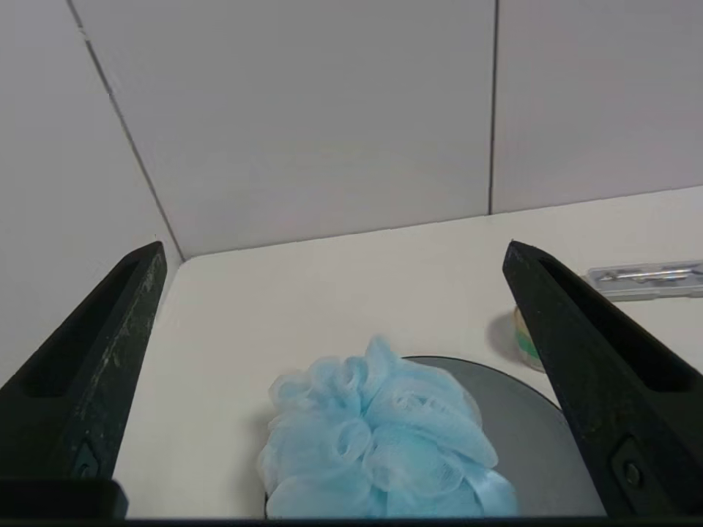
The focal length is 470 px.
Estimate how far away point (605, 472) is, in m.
0.083
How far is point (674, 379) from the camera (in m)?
0.077
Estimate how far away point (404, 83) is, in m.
0.492
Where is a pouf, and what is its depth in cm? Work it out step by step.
Location: (376, 440)
Edge pixels: (268, 428), (483, 426)
Apparent span = √((483 - 268)² + (428 - 426)²) = 215 px
Actual span ≈ 12.5 cm
Distance = focal length · actual span / apparent span = 470 · 12.5 / 215 = 27.3 cm
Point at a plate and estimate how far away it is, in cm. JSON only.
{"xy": [524, 432], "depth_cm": 33.8}
